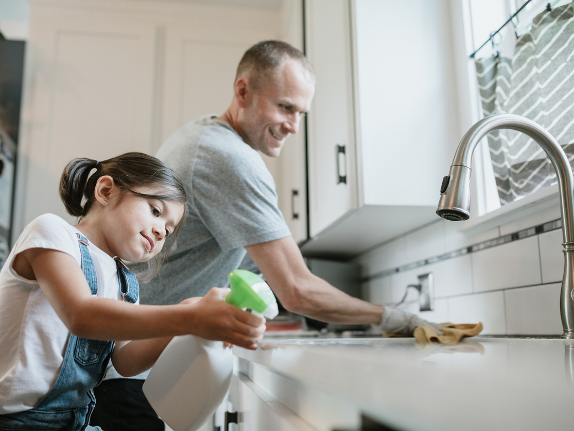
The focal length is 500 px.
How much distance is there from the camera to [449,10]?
1508mm

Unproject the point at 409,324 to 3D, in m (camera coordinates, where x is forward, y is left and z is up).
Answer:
(1.13, -0.28, -0.25)

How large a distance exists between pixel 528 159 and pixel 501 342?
0.48 metres

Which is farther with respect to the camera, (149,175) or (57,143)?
(57,143)

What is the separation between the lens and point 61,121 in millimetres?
2460

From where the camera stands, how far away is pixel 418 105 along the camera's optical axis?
1.43m

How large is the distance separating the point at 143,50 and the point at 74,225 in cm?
198

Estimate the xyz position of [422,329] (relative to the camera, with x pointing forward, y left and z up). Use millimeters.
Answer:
(1010, -275, -231)

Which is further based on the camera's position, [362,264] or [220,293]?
[362,264]

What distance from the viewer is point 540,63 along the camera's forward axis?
1.18 m

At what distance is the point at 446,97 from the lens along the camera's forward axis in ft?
4.76

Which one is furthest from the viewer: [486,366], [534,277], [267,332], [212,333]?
[267,332]

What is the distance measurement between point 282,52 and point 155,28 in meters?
1.55

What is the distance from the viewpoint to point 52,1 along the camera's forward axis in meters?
2.53

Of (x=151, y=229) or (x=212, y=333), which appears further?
(x=151, y=229)

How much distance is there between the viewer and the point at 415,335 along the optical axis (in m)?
1.03

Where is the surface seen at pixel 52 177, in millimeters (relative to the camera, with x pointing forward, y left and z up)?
(2397, 1147, 185)

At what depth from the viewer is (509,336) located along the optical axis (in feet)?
3.75

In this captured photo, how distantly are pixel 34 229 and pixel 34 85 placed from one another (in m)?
2.16

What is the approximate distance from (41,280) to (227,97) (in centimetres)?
213

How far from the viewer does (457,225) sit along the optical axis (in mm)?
1388

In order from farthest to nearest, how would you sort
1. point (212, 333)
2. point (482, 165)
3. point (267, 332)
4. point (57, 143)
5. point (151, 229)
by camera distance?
1. point (57, 143)
2. point (267, 332)
3. point (482, 165)
4. point (151, 229)
5. point (212, 333)

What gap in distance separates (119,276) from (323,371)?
1.71 feet
